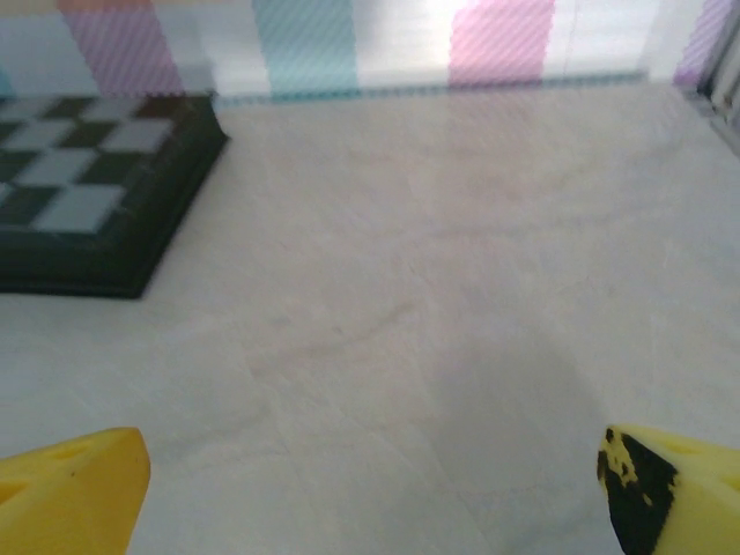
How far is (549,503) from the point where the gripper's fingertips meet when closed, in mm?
130

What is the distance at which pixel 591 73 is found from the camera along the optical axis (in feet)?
1.421

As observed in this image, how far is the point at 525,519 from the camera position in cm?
18.1

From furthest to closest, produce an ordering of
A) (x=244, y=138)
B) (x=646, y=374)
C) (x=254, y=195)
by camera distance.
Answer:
(x=244, y=138) → (x=254, y=195) → (x=646, y=374)

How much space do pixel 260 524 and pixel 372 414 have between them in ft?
0.218

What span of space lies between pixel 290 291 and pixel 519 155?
204mm

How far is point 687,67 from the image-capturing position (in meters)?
0.428

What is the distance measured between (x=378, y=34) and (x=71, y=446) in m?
0.422

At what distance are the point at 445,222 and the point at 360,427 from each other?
0.488ft

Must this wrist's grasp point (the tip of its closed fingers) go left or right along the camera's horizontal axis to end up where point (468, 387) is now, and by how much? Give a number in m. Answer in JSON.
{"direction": "right", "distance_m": 0.049}

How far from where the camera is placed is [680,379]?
21.5 cm

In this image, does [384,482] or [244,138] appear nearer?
[384,482]

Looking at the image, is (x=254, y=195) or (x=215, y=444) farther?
(x=254, y=195)

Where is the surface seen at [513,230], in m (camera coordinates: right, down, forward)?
(0.095, -0.031, 0.290)

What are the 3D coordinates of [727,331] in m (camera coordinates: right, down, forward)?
(0.186, 0.027, 0.231)

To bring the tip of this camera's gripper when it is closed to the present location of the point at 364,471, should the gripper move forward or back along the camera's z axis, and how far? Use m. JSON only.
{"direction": "forward", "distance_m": 0.105}

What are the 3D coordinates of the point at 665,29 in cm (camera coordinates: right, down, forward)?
(27.0, -22.4, 40.4)

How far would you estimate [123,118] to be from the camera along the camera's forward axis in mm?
342

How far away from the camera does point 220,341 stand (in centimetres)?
25.0

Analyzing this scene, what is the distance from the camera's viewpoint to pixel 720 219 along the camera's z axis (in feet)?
0.931

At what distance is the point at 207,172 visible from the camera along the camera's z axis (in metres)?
0.351

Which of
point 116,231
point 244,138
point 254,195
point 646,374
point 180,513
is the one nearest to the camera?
point 180,513

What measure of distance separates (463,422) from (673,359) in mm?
111

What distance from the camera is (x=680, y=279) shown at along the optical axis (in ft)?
0.836

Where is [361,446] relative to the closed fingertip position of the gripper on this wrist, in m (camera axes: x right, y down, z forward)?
(-0.003, 0.041, 0.113)

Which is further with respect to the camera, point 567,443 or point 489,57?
point 489,57

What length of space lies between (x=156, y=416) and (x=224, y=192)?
178 millimetres
